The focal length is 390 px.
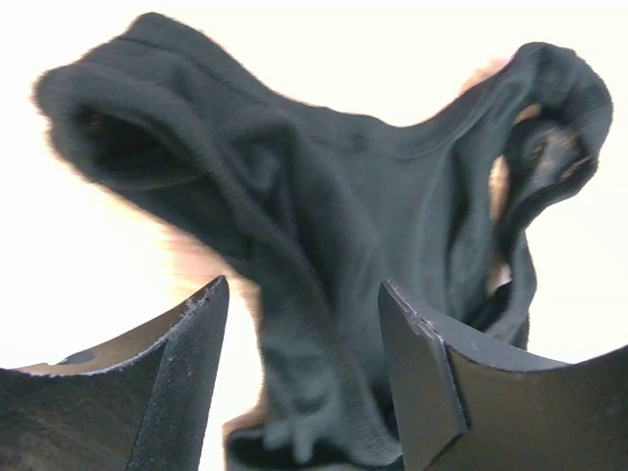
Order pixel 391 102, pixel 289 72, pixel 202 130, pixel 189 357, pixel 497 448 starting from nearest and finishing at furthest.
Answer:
pixel 497 448 → pixel 189 357 → pixel 202 130 → pixel 289 72 → pixel 391 102

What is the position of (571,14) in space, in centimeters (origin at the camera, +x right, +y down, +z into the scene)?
(12.8, -11.2, 19.0)

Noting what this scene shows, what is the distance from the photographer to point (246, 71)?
135 millimetres

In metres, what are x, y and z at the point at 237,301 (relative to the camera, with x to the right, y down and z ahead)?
(-0.031, 0.026, 0.155)

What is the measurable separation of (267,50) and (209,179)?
2.01 inches

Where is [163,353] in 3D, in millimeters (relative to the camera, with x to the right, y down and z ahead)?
(-32, 24, 80)

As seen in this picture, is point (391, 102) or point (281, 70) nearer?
point (281, 70)

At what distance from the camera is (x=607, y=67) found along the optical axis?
0.214m

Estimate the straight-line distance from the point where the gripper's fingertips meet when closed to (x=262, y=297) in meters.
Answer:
0.019

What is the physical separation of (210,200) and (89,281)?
49 mm

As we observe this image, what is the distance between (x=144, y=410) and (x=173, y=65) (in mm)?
101

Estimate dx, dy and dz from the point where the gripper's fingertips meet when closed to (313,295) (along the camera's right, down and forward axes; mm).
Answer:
(3, 5, 3)

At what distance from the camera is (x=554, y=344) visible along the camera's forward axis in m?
0.256

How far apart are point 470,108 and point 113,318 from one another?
170mm

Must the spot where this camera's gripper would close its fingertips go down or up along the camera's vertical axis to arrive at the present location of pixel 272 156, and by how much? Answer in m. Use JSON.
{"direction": "up", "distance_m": 0.048}

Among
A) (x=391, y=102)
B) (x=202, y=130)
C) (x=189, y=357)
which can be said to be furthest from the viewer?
(x=391, y=102)

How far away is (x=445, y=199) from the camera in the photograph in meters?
0.184

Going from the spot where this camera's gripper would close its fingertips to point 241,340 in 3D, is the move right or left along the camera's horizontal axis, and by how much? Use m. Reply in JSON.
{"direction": "left", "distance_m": 0.027}

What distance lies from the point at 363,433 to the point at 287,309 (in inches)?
2.86

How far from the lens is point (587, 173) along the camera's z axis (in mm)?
178

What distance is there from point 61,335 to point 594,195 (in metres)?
0.287

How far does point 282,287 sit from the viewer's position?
5.96 inches

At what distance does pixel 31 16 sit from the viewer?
0.109m

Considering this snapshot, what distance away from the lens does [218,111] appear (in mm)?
131

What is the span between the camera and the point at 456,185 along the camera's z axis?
0.184 meters

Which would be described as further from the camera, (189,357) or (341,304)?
(341,304)
